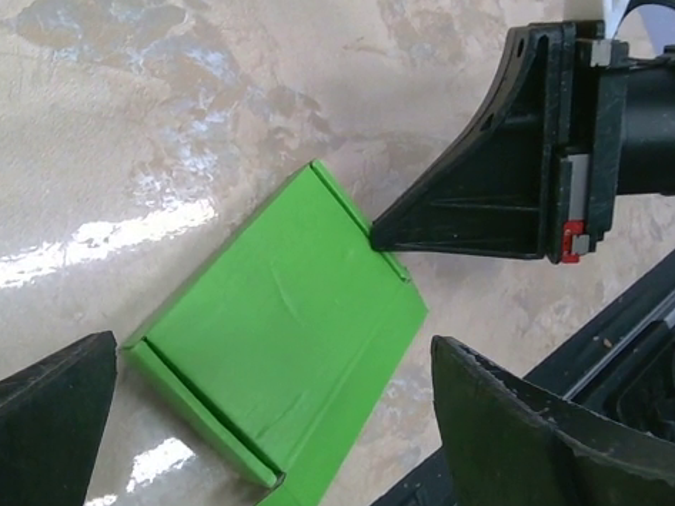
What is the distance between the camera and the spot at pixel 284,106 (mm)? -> I'd estimate 303 millimeters.
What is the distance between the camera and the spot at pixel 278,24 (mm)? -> I'd estimate 313 millimeters.
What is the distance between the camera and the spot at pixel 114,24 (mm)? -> I'd estimate 255 millimeters.
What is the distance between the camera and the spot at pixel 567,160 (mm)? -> I'd estimate 233 millimeters.
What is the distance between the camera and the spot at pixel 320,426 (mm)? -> I'd estimate 236 millimeters.
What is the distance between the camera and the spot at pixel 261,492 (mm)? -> I'd estimate 248 millimeters.
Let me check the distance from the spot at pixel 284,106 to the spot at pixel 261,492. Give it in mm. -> Roughly 196 millimeters.
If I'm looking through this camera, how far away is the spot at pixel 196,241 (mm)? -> Looks like 255 millimeters.
